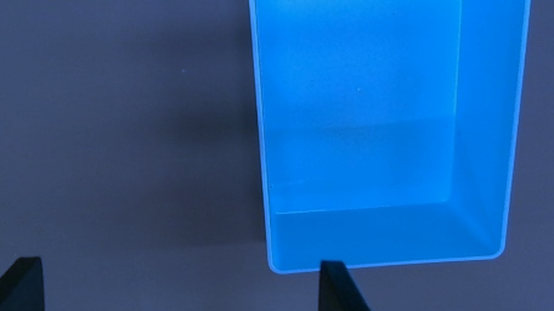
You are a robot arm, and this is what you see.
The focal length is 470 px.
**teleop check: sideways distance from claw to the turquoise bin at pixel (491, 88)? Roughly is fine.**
Right by 284 millimetres

